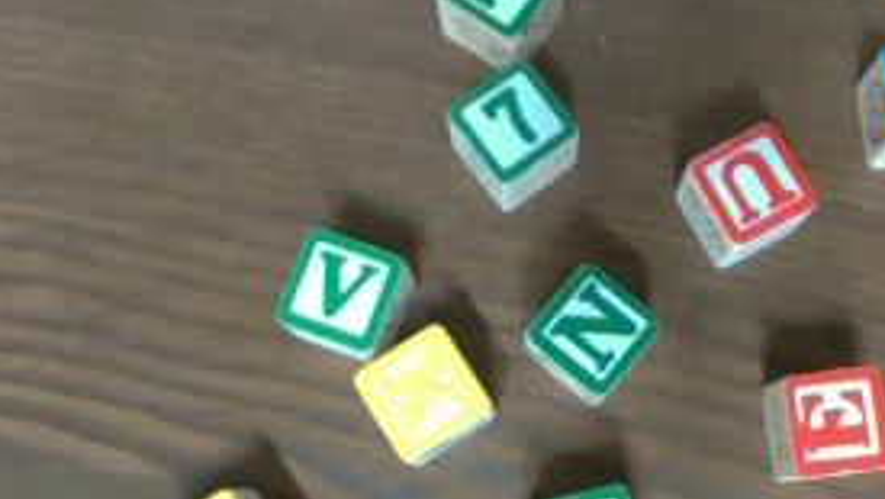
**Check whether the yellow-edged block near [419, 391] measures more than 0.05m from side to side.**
nope

